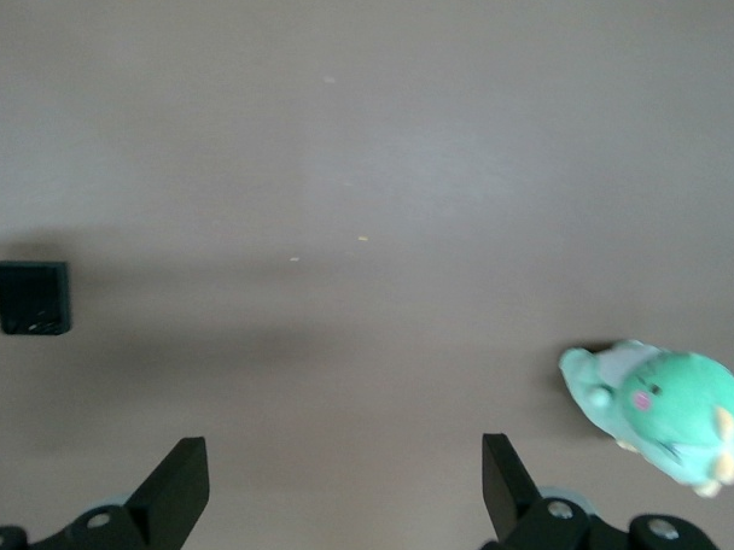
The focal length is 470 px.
<question>Identify whichever of the point at (490, 481) and the toy at (669, 415) lies farther from the camera. Tell me briefly.</question>
<answer>The toy at (669, 415) lies farther out.</answer>
<question>i need the depth for the point at (715, 151)
[inches] Roughly is fine. Tell me briefly.</question>
<answer>I'd say 21 in.</answer>
<question>Compute the depth of the point at (476, 186) in camera coordinates. [inches] Roughly is fine. Tell me briefly.</question>
<answer>About 21 in.</answer>
<question>Between the point at (490, 481) and the toy at (669, 415), what's the distance in inches? Roughly is fine. Tell me briefly.</question>
<answer>That's roughly 13 in.</answer>
